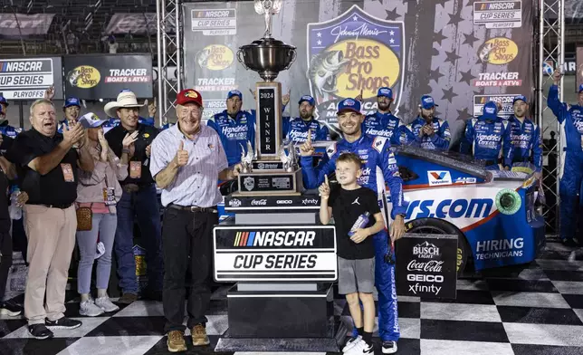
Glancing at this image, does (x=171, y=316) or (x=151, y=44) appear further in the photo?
(x=151, y=44)

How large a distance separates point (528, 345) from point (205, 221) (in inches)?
98.0

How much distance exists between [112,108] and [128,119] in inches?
9.2

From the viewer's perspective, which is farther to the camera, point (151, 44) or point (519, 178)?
point (151, 44)

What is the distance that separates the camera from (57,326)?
550 cm

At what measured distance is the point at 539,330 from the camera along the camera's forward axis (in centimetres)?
527

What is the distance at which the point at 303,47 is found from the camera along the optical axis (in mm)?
10047

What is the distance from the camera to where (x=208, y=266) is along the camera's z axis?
504 centimetres

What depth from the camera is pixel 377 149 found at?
4715 mm

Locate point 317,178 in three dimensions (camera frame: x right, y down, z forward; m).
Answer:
(0.19, 0.01, 4.97)

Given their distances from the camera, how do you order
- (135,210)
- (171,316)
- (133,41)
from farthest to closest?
(133,41), (135,210), (171,316)

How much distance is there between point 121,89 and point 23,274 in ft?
13.6

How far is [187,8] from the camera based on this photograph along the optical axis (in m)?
10.2

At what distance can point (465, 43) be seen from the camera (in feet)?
31.8

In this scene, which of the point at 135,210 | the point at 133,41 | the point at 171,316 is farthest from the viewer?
the point at 133,41

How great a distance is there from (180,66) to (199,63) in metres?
0.38

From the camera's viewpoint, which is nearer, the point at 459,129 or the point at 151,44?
the point at 459,129

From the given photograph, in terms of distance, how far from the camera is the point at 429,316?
18.5ft

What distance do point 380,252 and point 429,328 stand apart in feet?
3.43

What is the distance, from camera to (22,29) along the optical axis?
58.9ft

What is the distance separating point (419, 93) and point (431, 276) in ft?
15.7

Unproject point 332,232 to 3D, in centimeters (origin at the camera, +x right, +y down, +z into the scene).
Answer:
(28, 38, 469)

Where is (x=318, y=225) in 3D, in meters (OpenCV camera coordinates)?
(0.19, 0.33, 4.74)
